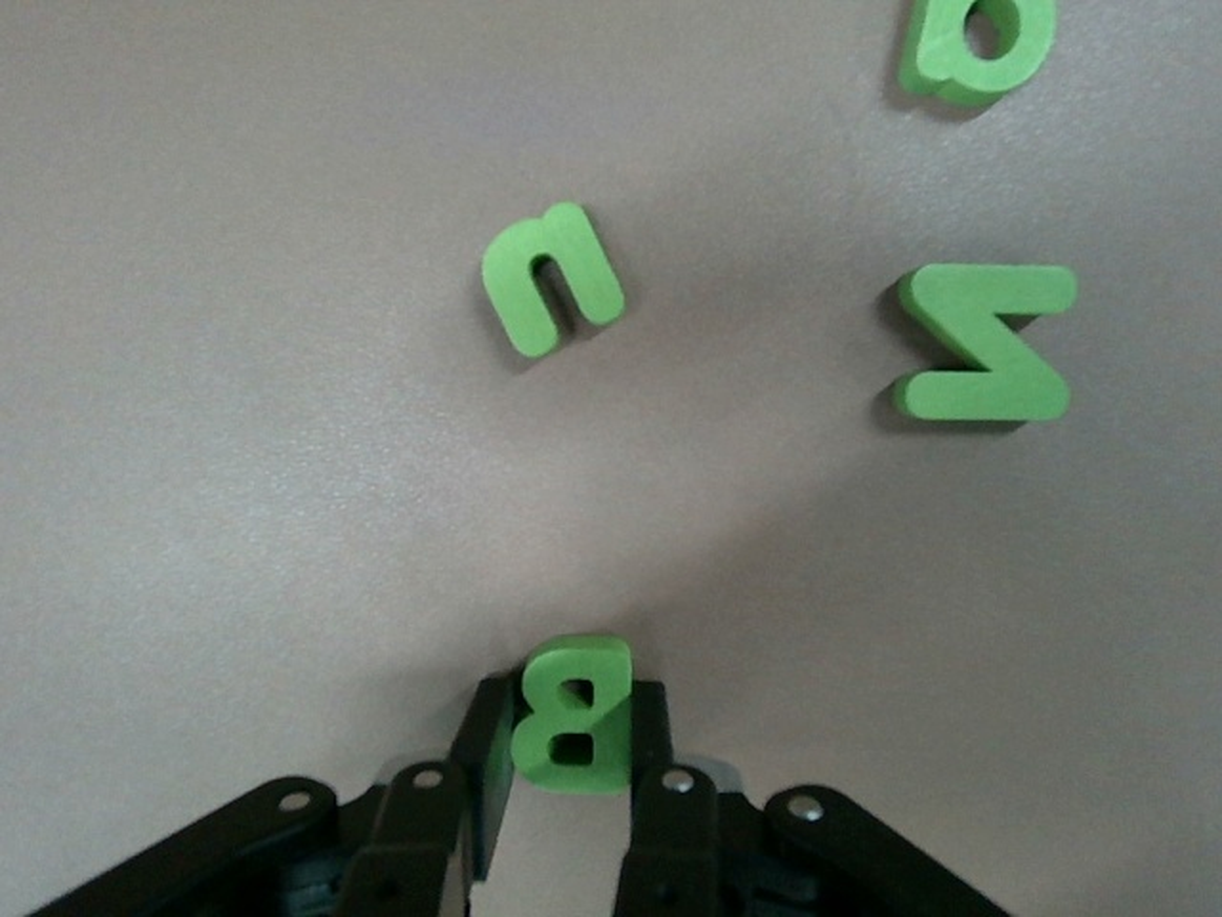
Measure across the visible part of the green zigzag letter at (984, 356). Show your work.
Physical size ≈ 2.9 cm
Edge pixels: (983, 418), (986, 265)
Apparent size = √((986 - 983)² + (418 - 265)²) = 153 px
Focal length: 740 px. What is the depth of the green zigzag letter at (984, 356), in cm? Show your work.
Depth = focal length × physical size / apparent size = 740 × 2.9 / 153 = 14.0 cm
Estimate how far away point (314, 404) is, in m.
0.15
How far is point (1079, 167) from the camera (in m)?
0.14
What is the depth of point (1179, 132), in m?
0.14
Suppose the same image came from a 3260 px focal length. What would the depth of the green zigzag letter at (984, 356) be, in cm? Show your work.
Depth = focal length × physical size / apparent size = 3260 × 2.9 / 153 = 61.8 cm
